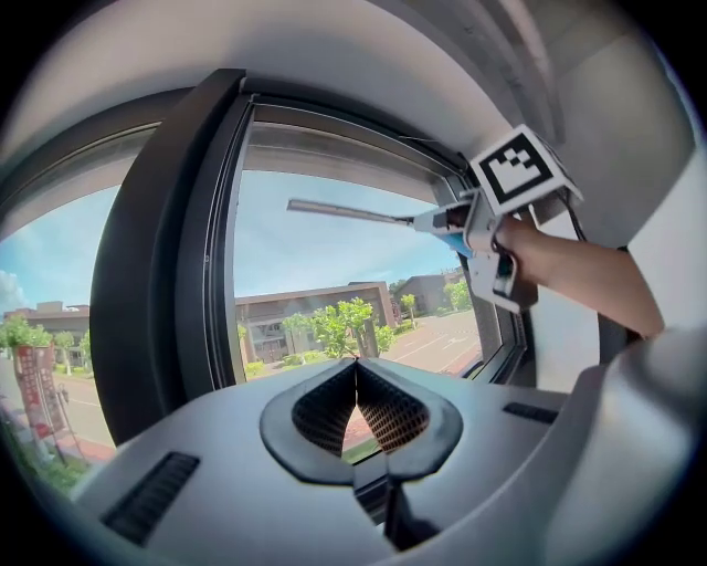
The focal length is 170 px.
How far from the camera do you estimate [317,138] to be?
0.40 metres

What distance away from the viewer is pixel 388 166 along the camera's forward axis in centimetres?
54.3

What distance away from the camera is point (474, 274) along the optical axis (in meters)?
0.16

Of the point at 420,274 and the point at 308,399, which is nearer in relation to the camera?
the point at 308,399

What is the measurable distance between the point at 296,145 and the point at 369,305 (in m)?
0.51

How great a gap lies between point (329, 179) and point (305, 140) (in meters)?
0.14

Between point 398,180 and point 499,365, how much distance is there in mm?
731

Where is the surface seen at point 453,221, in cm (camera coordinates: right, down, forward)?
(11.4, -6.5, 16.9)

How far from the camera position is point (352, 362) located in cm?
9.6

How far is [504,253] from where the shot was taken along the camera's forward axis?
13.1 cm

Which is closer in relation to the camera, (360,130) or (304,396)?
(304,396)

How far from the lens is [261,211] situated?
0.37m

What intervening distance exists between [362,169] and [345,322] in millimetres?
492

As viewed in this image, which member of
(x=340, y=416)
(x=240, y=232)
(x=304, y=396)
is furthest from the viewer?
(x=240, y=232)

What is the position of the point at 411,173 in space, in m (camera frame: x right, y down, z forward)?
(0.237, -0.430, 0.596)

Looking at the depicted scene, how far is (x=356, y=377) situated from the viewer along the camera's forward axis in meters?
0.10

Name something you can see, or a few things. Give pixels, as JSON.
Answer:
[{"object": "squeegee", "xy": [354, 212]}]

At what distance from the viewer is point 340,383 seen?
84mm
